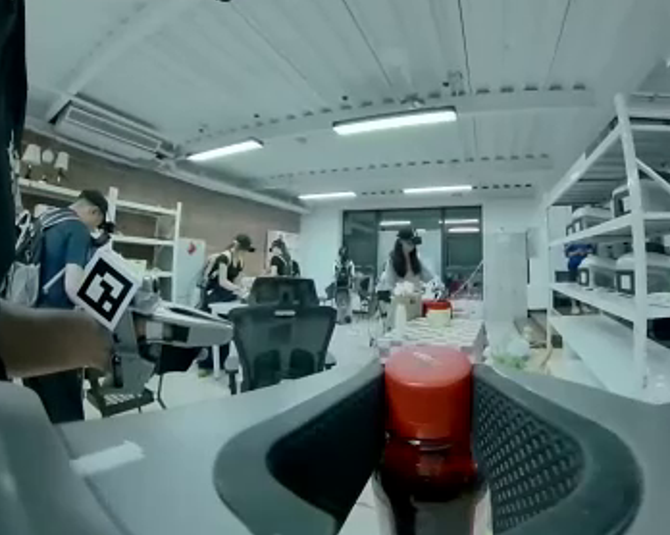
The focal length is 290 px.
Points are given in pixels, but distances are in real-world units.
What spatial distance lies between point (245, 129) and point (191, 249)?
80.45 inches

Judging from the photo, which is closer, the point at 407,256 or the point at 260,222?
the point at 407,256

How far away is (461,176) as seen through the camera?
13.613 ft

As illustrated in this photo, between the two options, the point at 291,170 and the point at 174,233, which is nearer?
the point at 174,233

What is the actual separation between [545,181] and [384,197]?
3.050 metres

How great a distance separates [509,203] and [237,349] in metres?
5.183

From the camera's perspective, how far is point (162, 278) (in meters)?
4.278

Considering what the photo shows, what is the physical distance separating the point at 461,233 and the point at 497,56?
3.770 m

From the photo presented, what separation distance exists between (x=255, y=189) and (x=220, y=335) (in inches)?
220.45

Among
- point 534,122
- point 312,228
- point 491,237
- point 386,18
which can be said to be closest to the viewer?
point 386,18

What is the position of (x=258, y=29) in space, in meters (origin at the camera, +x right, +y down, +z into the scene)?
(-0.682, -1.685, 1.800)

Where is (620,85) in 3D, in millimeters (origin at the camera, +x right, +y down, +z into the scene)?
(2116, -1380, 1230)

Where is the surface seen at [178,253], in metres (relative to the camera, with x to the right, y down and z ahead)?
(-2.284, -0.155, 4.300)

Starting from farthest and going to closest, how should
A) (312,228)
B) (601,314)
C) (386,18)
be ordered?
(312,228) > (601,314) > (386,18)

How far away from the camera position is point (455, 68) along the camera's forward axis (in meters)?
1.923

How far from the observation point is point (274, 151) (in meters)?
4.297

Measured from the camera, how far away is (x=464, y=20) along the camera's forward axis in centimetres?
138.5

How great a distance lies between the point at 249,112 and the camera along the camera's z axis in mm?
3120

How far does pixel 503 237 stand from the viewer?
496.1 cm

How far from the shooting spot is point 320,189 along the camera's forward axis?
17.219ft

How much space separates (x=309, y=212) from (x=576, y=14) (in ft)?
17.691

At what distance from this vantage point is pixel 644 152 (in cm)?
90.3

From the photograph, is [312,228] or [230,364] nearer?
[230,364]
